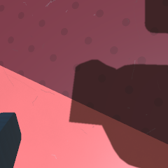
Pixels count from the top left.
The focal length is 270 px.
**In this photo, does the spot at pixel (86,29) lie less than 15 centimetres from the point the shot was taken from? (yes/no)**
No

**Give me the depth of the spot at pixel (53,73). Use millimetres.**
It's 214 millimetres away.

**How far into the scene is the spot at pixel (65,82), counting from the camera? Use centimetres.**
Approximately 20.9 centimetres.

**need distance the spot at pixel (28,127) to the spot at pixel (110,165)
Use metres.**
It's about 0.072 metres.

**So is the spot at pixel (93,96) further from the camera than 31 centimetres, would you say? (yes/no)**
No

